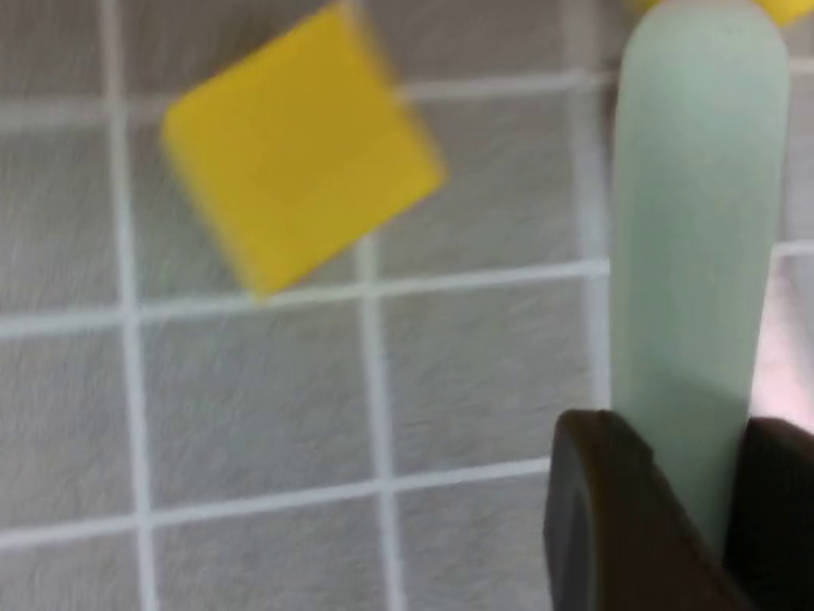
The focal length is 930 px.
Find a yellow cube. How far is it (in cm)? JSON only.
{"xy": [295, 149], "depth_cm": 17.4}
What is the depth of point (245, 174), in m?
0.17
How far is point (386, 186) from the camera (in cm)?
17.8
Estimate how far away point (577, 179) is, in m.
0.22
